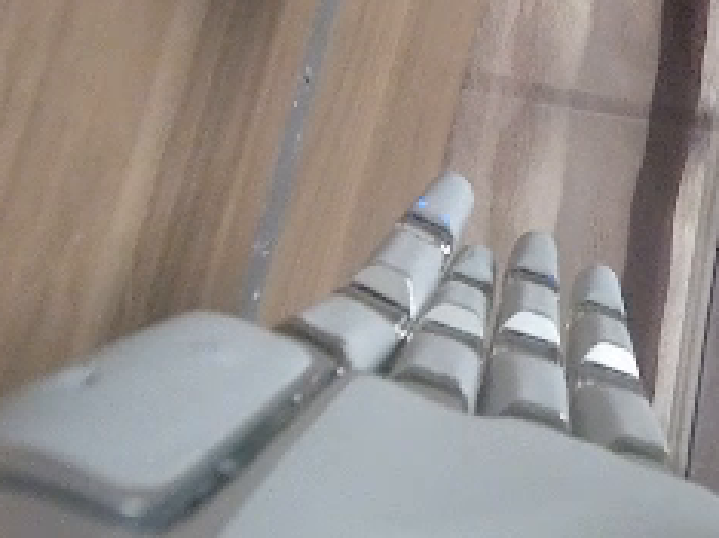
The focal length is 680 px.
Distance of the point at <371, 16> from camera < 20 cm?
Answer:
No
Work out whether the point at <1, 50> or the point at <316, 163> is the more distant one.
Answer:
The point at <316, 163>, I'd say.
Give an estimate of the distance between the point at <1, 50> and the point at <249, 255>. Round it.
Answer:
~12 cm
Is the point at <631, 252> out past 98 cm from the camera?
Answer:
No
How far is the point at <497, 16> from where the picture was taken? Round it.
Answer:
52 cm.
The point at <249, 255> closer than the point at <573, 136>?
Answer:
Yes
